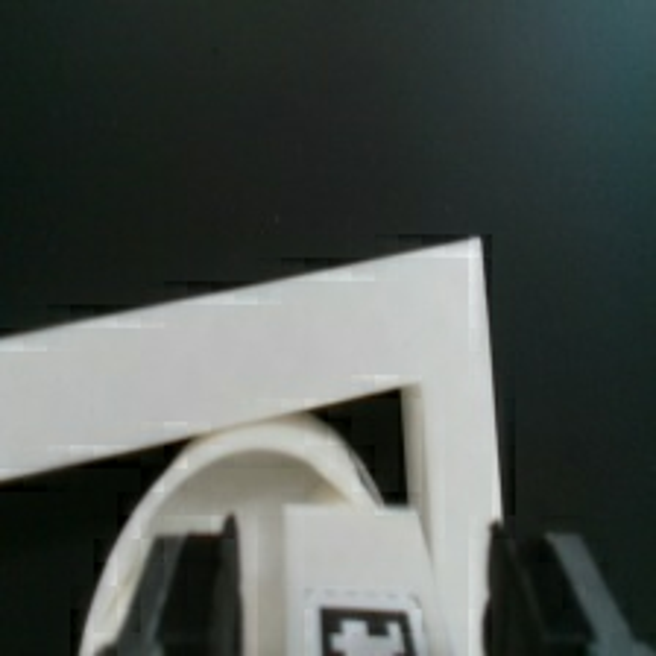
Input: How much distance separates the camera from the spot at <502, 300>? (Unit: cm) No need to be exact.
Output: 16 cm
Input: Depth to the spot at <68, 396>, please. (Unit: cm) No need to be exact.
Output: 12 cm
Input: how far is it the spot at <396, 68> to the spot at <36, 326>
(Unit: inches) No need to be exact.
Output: 5 in
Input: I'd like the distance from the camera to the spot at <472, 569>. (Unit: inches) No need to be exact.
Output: 5 in
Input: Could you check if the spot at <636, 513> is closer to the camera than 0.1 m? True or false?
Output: false
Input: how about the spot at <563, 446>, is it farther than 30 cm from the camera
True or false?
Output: false
